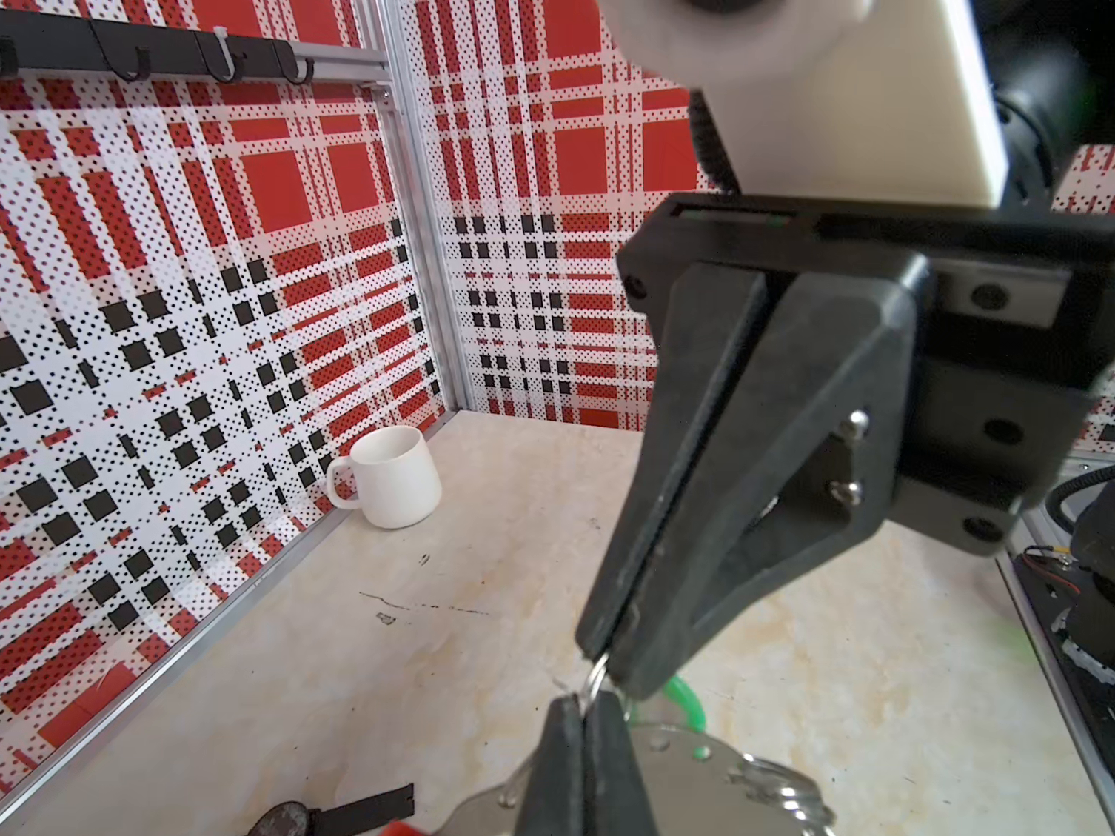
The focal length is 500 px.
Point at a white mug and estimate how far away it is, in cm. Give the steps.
Pixel: (392, 467)
Endpoints: (365, 434), (397, 528)
Size in the image = sqrt((397 - 365)^2 + (528 - 434)^2) = 99 px
Actual size: about 11.2 cm
Distance from the camera = focal length * actual size / size in the image = 500 * 11.2 / 99 = 56.6 cm
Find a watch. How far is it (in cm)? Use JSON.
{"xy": [294, 828], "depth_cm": 33.7}
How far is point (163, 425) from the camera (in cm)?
48.3
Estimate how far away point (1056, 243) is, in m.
0.09
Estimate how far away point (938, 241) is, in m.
0.10
